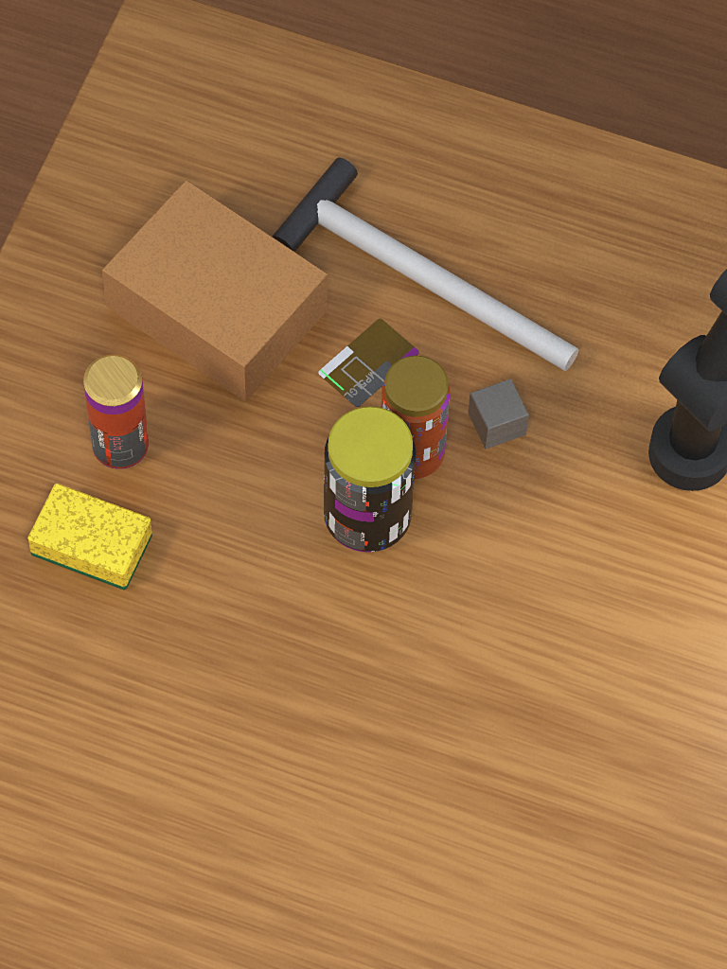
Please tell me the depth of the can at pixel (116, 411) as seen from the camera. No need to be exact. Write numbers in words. Two hundred seventy-six centimetres
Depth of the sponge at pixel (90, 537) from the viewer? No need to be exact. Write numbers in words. Two hundred eighty centimetres
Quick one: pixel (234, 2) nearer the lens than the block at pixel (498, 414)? No
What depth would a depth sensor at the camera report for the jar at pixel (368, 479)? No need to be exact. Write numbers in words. Two hundred seventy-one centimetres
